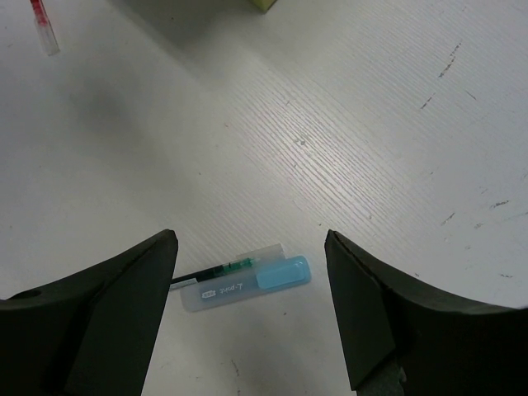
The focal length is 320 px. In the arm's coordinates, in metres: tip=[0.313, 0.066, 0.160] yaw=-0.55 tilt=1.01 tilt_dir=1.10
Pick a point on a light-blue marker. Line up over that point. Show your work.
Light-blue marker: pixel (248, 285)
Spot straight below the gripper: (278, 239)
Offset right in the picture ≈ -0.025 m
Offset up in the picture ≈ -0.040 m
Picture right, in the arm's axes = (cos(yaw), sin(yaw)) = (cos(-0.55), sin(-0.55)) = (0.853, -0.523)
Picture up, in the arm's axes = (-sin(yaw), cos(yaw)) = (0.523, 0.853)
Move = offset right × picture right + offset up × picture up = -0.025 × (0.853, -0.523) + (-0.040) × (0.523, 0.853) = (-0.042, -0.021) m
New position = tip + move = (0.313, 0.066) + (-0.042, -0.021) = (0.271, 0.045) m
Length of the move = √((-0.042)² + (-0.021)²) = 0.047 m
Lined up before the move (within 0.02 m)? 0.047 ≥ 0.02, so no
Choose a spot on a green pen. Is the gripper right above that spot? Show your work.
Green pen: pixel (217, 271)
Spot straight below the gripper: (278, 239)
Offset right in the picture ≈ -0.055 m
Offset up in the picture ≈ -0.029 m
Picture right, in the arm's axes = (cos(yaw), sin(yaw)) = (cos(-0.55), sin(-0.55)) = (0.853, -0.523)
Picture up, in the arm's axes = (-sin(yaw), cos(yaw)) = (0.523, 0.853)
Move = offset right × picture right + offset up × picture up = -0.055 × (0.853, -0.523) + (-0.029) × (0.523, 0.853) = (-0.062, 0.004) m
New position = tip + move = (0.313, 0.066) + (-0.062, 0.004) = (0.251, 0.070) m
Length of the move = √((-0.062)² + 0.004²) = 0.062 m
Lined up (within 0.02 m)? 0.062 ≥ 0.02, so no
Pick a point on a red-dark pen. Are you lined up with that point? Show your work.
Red-dark pen: pixel (44, 24)
Spot straight below the gripper: (278, 239)
Offset right in the picture ≈ -0.256 m
Offset up in the picture ≈ 0.230 m
Picture right, in the arm's axes = (cos(yaw), sin(yaw)) = (cos(-0.55), sin(-0.55)) = (0.853, -0.523)
Picture up, in the arm's axes = (-sin(yaw), cos(yaw)) = (0.523, 0.853)
Move = offset right × picture right + offset up × picture up = -0.256 × (0.853, -0.523) + 0.230 × (0.523, 0.853) = (-0.098, 0.330) m
New position = tip + move = (0.313, 0.066) + (-0.098, 0.330) = (0.215, 0.396) m
Length of the move = √((-0.098)² + 0.330²) = 0.344 m
Lined up (within 0.02 m)? 0.344 ≥ 0.02, so no
